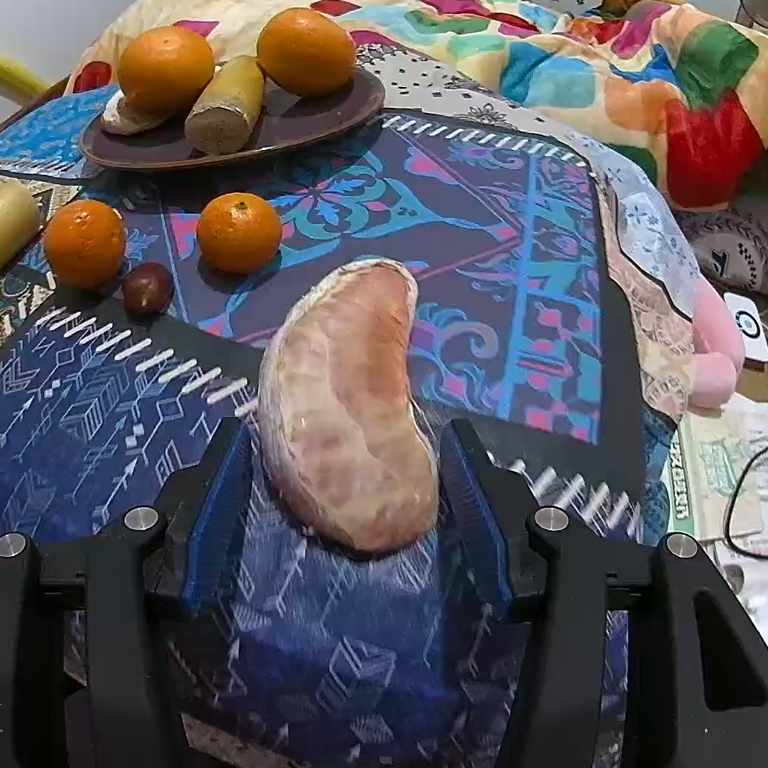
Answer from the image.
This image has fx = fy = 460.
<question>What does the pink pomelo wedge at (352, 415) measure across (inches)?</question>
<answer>About 1.7 in across.</answer>
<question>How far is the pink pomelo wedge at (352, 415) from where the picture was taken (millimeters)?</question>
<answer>Depth: 114 mm.</answer>
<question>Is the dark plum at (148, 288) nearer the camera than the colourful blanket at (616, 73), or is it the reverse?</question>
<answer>It's the dark plum.</answer>
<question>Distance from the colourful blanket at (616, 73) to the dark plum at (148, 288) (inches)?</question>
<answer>23.9 in</answer>
